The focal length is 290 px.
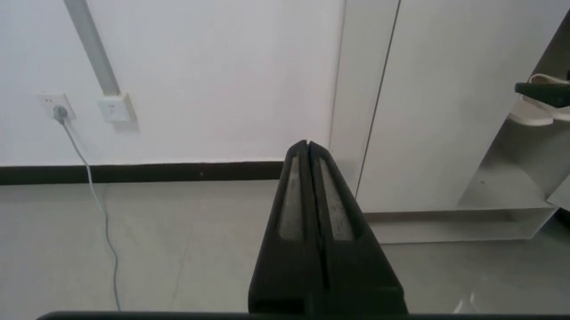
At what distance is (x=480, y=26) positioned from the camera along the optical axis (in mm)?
354

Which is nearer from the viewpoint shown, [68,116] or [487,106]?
[487,106]

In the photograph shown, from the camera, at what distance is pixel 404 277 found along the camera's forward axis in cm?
60.8

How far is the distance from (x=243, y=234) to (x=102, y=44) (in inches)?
19.13

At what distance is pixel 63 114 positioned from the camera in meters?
0.65

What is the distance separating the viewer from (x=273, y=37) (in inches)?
22.72

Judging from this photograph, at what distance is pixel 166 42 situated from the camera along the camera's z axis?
0.57m

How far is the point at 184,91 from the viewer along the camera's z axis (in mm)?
631

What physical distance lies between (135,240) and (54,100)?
35.3 cm

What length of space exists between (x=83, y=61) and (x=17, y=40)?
114mm

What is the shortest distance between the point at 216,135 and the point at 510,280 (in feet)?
2.38

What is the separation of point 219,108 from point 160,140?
0.17m

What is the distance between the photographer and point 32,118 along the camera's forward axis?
651mm

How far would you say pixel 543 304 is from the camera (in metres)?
0.58

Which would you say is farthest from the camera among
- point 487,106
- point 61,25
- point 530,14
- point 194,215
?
point 194,215

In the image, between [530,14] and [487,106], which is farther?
[487,106]

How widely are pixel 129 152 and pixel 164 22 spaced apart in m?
0.33

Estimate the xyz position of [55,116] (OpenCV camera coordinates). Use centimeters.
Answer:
(-50.9, -10.5, 63.8)

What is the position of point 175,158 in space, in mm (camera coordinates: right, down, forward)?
(-278, -12, 733)

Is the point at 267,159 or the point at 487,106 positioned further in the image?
the point at 267,159

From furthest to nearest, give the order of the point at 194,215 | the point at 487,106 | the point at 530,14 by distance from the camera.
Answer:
the point at 194,215 → the point at 487,106 → the point at 530,14

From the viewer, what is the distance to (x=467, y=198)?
1.991ft

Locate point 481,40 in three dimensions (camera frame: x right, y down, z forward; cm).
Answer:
(24.9, -15.6, 36.6)
